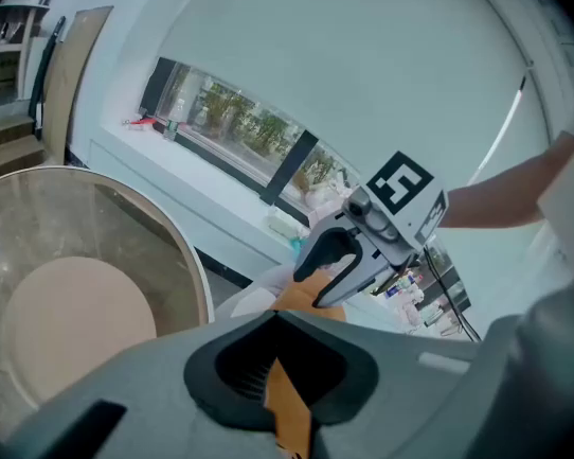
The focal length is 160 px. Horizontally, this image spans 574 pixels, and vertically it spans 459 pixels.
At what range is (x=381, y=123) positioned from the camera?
55.1 cm

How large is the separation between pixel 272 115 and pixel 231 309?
936mm

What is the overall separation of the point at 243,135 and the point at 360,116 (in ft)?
2.114

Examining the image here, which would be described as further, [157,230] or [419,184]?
[157,230]

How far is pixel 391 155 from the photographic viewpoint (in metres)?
0.143

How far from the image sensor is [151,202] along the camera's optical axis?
0.966 ft

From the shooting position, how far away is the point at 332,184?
1.007m

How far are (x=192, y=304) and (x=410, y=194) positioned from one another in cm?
34.0

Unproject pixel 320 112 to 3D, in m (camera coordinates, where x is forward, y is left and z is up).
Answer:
(0.556, -0.137, 0.462)

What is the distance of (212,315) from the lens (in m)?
0.216

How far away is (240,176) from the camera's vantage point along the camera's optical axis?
2.596 feet

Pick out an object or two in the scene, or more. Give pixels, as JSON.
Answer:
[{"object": "pillow", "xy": [289, 416]}]

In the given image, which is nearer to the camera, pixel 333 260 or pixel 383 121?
pixel 333 260

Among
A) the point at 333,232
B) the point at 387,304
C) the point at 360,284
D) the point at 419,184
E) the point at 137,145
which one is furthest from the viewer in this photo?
the point at 387,304

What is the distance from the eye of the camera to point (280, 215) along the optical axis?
25.97 inches

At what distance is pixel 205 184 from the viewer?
23.58 inches

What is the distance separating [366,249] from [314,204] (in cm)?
89.0

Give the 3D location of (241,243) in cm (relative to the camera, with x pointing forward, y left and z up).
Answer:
(64.7, 18.7, -5.7)
